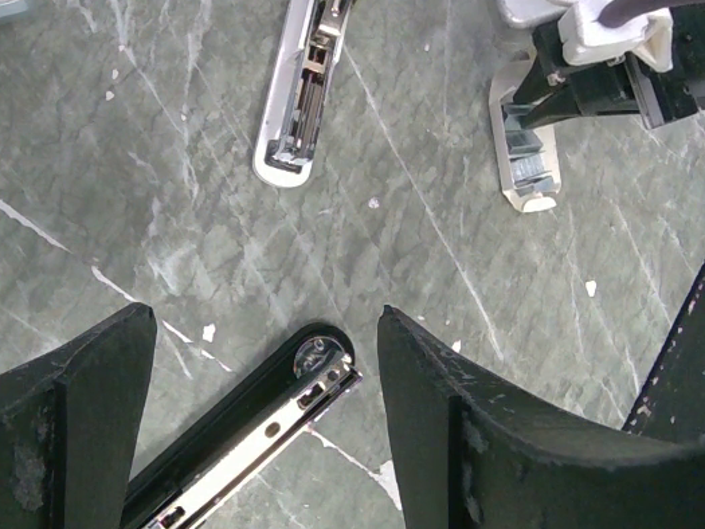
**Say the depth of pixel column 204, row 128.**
Approx. 0.278 m

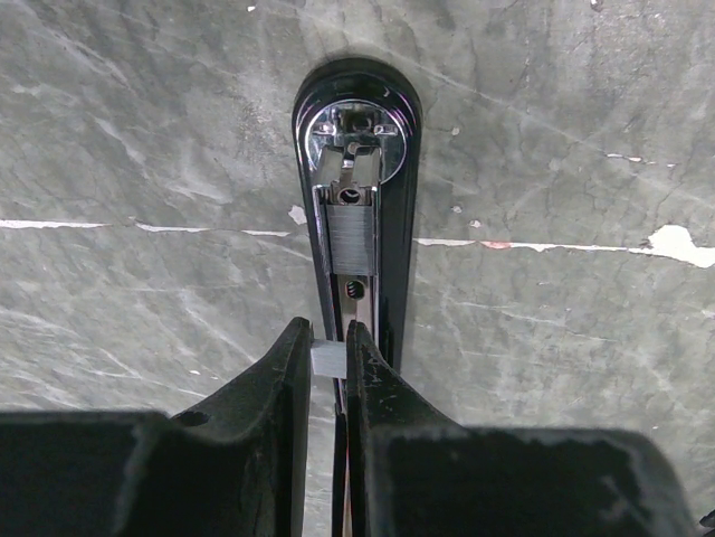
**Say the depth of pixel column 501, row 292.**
Approx. 0.188 m

